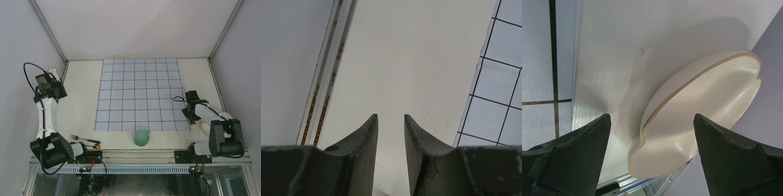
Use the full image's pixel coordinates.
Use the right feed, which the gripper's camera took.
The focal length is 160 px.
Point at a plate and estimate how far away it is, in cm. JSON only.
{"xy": [705, 110], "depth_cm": 20.9}
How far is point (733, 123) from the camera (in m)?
0.274
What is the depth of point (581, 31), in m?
0.097
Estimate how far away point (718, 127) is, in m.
0.105
